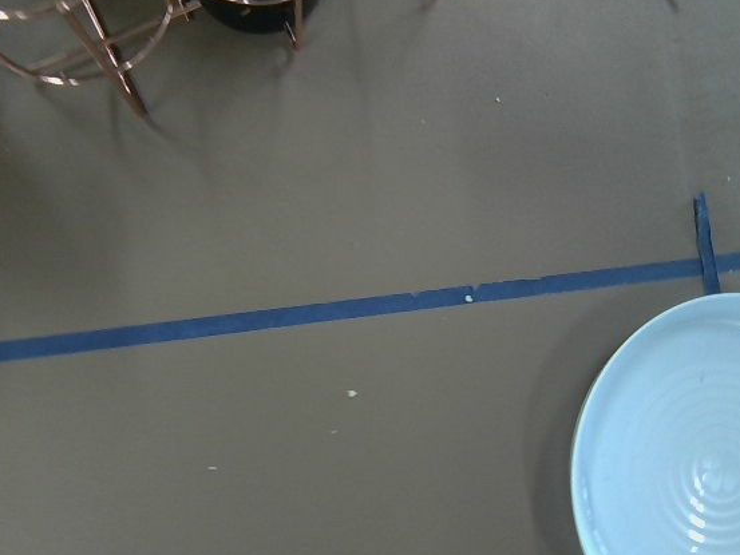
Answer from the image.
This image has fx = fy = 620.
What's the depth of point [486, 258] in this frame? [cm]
about 33.3cm
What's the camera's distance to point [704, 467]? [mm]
about 338mm
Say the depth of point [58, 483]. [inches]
about 11.7in
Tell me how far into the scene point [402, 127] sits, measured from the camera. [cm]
about 33.2cm
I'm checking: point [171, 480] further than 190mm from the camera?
yes
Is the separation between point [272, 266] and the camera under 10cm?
no
